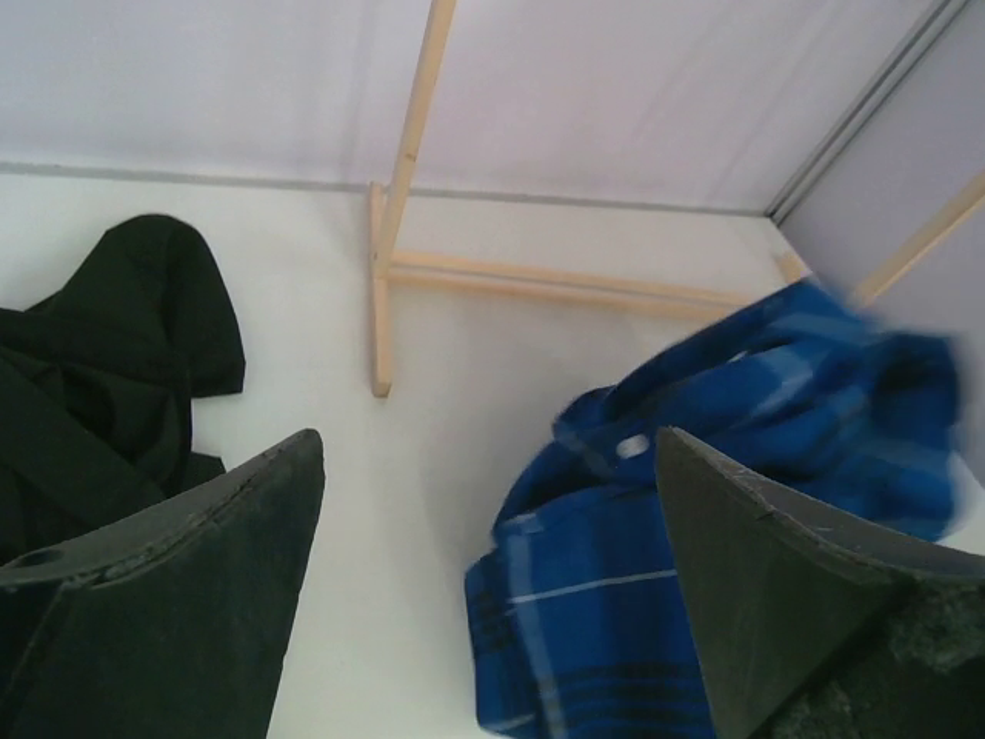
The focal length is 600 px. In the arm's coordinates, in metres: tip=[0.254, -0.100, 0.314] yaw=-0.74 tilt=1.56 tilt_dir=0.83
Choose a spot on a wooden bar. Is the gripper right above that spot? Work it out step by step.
Wooden bar: at (433, 53)
Where the gripper would land: (349, 695)
Offset right in the image ≈ -0.024 m (measured parallel to the ground, though from here the point appears right of the landing spot)
Offset up in the image ≈ 0.360 m
Image right, in the arm's axes = (cos(yaw), sin(yaw)) = (cos(-0.74), sin(-0.74)) = (0.738, -0.674)
Image up, in the arm's axes = (-sin(yaw), cos(yaw)) = (0.674, 0.738)
Move = offset right × image right + offset up × image up = -0.024 × (0.738, -0.674) + 0.360 × (0.674, 0.738) = (0.225, 0.282) m
New position = tip + move = (0.254, -0.100) + (0.225, 0.282) = (0.479, 0.182) m
Length of the move = √(0.225² + 0.282²) = 0.361 m
Lined up (within 0.02 m)? 0.361 ≥ 0.02, so no
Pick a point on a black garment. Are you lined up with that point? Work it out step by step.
Black garment: at (108, 361)
Where the gripper would land: (349, 695)
Offset right in the image ≈ -0.189 m
Offset up in the image ≈ 0.170 m
Image right, in the arm's axes = (cos(yaw), sin(yaw)) = (cos(-0.74), sin(-0.74)) = (0.738, -0.674)
Image up, in the arm's axes = (-sin(yaw), cos(yaw)) = (0.674, 0.738)
Move = offset right × image right + offset up × image up = -0.189 × (0.738, -0.674) + 0.170 × (0.674, 0.738) = (-0.025, 0.253) m
New position = tip + move = (0.254, -0.100) + (-0.025, 0.253) = (0.229, 0.153) m
Length of the move = √((-0.025)² + 0.253²) = 0.254 m
Lined up (within 0.02 m)? 0.254 ≥ 0.02, so no
